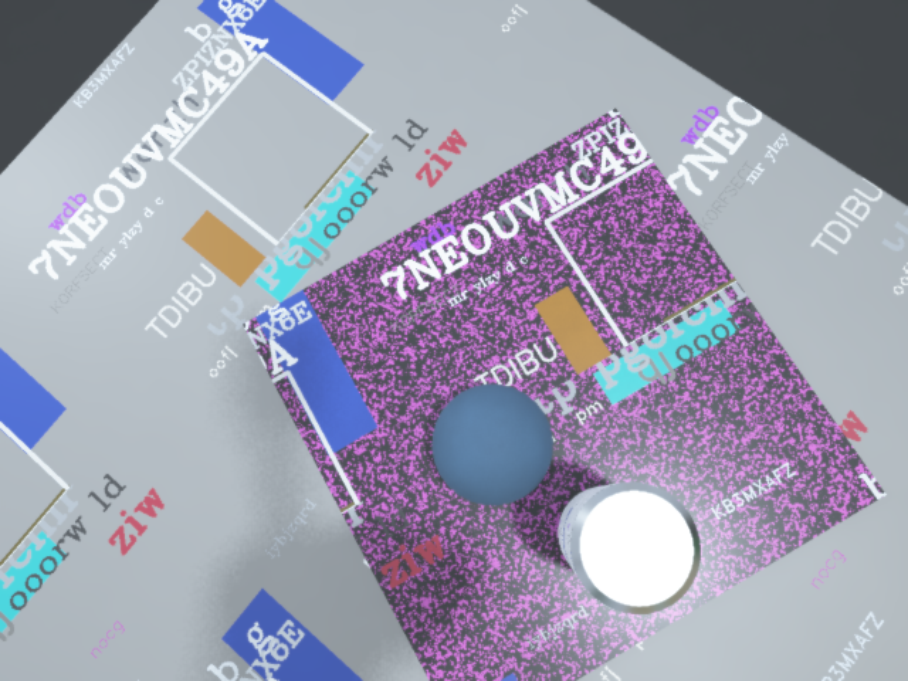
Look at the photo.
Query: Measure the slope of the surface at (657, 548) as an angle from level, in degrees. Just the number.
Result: 0
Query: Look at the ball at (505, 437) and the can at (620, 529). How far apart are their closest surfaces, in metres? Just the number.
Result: 0.020
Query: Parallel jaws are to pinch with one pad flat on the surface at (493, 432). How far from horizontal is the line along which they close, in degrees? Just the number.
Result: 82
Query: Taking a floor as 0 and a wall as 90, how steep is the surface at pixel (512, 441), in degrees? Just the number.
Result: 21
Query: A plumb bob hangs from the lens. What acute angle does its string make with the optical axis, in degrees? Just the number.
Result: 13
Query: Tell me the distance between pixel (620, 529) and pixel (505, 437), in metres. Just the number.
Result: 0.094
